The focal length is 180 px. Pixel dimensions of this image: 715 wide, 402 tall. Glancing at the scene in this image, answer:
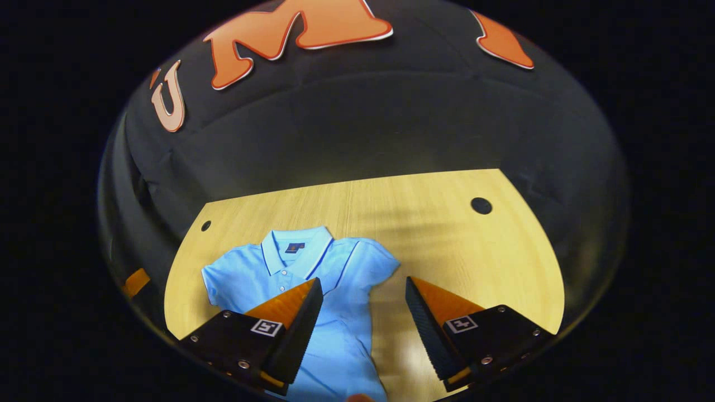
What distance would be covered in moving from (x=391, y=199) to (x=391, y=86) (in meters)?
0.262

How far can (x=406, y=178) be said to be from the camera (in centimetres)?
42.9

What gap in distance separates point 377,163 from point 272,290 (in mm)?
373

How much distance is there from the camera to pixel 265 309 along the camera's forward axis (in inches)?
3.26

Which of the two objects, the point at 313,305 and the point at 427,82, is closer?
the point at 313,305

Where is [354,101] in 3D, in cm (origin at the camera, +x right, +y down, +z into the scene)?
(-0.6, -20.6, 26.3)

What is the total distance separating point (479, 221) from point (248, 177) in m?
0.592

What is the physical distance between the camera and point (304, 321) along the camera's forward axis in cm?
8.3

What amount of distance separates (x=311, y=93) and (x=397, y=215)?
0.311 meters

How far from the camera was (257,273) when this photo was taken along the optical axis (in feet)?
0.949

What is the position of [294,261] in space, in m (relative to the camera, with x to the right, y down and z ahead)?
(-0.118, 0.117, 0.301)

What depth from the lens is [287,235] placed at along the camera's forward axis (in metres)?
0.359

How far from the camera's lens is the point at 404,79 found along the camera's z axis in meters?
0.215

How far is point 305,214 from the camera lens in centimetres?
40.5

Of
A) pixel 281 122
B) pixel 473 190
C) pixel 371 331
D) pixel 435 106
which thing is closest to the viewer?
pixel 371 331

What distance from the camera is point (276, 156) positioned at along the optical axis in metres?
0.379

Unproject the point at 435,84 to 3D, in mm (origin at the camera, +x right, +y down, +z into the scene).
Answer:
(130, -234, 214)

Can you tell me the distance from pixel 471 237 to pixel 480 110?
0.929 ft

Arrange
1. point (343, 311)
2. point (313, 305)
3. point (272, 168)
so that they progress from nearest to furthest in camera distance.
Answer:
point (313, 305) → point (343, 311) → point (272, 168)

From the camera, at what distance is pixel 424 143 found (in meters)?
0.342

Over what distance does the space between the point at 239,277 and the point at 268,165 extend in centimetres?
31.1

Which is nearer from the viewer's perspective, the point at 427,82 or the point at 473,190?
the point at 427,82

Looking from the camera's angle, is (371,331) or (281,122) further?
(281,122)
